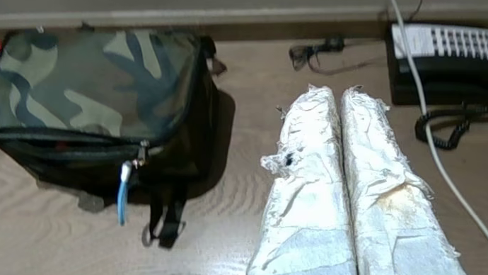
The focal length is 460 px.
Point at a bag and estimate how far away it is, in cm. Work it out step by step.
Position in the image: (96, 109)
Edges: (1, 47), (212, 155)
Size in pixels = √((212 - 1)² + (155 - 47)²) = 237 px
Actual size ≈ 36.3 cm
Depth = focal length × actual size / size in pixels = 460 × 36.3 / 237 = 70.5 cm
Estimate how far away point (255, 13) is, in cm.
87.2
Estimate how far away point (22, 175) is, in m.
0.80
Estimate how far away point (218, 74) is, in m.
0.89
